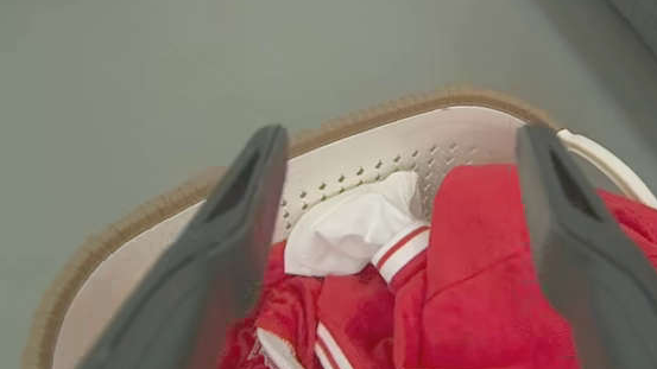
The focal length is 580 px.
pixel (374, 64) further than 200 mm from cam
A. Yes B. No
A
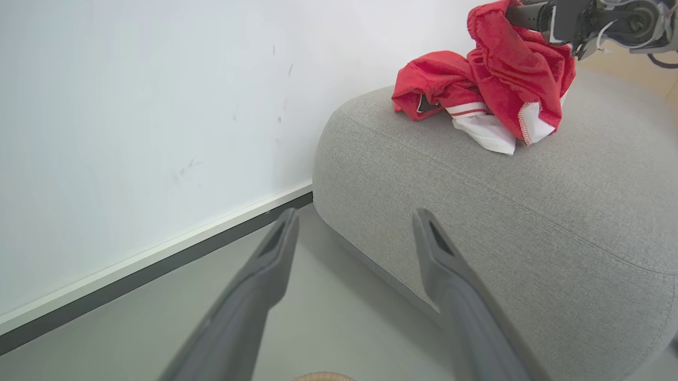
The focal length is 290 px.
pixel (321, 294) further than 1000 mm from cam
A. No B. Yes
A
